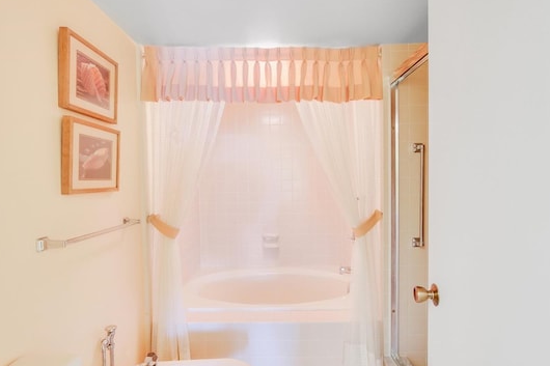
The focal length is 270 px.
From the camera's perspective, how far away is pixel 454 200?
727 mm

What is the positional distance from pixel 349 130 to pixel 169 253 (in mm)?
1417

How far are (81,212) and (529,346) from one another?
1.58m

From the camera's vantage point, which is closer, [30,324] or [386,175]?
[30,324]

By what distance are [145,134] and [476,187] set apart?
5.87ft

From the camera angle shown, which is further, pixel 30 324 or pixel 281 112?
pixel 281 112

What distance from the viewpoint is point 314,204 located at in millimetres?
2768

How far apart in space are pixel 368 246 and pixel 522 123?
133 centimetres

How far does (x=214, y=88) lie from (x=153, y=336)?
167 centimetres

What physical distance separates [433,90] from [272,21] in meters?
1.02

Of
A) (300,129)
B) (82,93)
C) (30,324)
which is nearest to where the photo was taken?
(30,324)

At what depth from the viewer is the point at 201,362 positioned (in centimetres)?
152

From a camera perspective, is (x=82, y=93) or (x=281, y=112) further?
(x=281, y=112)

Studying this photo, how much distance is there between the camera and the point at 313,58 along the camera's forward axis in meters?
1.74

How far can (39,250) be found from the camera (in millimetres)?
1029

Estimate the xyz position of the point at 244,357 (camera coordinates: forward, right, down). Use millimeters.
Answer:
(1788, -199, 1151)

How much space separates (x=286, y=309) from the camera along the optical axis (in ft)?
6.14

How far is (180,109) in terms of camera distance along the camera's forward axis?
5.77 ft

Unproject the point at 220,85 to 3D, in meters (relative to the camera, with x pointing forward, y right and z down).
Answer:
(1.74, -0.35, -0.63)

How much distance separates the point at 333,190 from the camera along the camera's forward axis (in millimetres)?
1796

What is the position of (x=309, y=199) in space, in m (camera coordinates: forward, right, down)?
(2.77, 0.37, 0.17)

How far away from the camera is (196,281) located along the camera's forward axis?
2497 millimetres

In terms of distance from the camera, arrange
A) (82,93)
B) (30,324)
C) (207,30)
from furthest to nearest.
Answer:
(207,30) → (82,93) → (30,324)
